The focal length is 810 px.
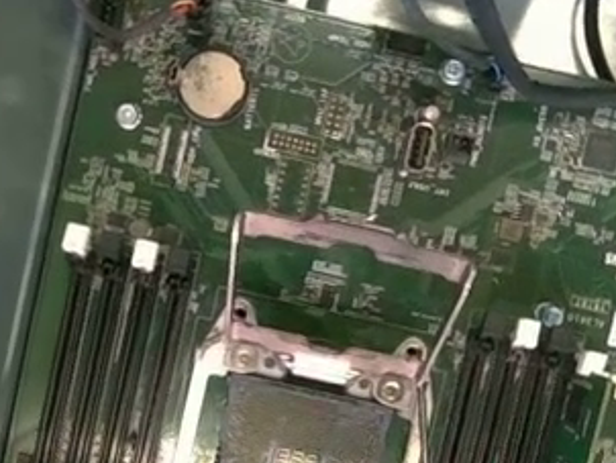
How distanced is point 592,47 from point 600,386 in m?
0.109

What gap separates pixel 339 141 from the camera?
257 millimetres

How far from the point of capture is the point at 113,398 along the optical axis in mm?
253

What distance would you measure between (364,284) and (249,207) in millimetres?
43

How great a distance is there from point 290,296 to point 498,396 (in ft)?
0.240

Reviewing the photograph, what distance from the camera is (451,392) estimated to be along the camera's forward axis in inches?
9.99

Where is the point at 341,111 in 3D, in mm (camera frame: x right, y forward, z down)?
(11, 257, -37)

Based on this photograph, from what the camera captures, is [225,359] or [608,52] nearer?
[225,359]

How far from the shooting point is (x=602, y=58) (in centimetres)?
25.8

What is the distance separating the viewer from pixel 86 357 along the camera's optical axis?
0.832 feet

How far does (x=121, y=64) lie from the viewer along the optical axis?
258 millimetres

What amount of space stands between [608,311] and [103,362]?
6.37 inches

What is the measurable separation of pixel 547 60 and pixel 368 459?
0.144 meters

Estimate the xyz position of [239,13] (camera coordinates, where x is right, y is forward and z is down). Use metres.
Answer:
(-0.021, 0.258, -0.068)

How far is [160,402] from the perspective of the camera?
0.829 feet

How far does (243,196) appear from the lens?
0.841ft

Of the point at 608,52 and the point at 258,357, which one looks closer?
the point at 258,357

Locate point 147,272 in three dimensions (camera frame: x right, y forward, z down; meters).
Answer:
(-0.048, 0.244, 0.013)

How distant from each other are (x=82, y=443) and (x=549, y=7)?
208 mm

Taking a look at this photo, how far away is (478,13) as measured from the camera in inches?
8.16
